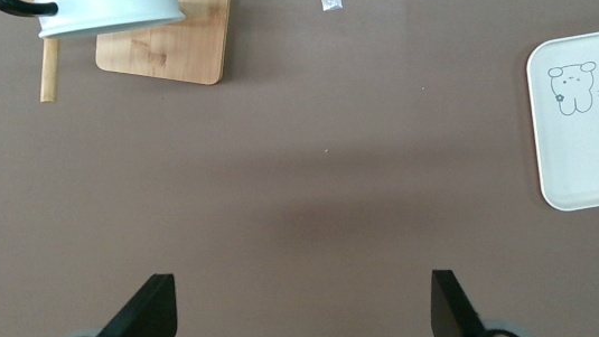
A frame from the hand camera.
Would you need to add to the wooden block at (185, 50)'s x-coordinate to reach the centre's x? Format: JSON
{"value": "yes"}

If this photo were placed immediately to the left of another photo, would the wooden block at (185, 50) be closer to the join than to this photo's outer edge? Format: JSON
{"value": "no"}

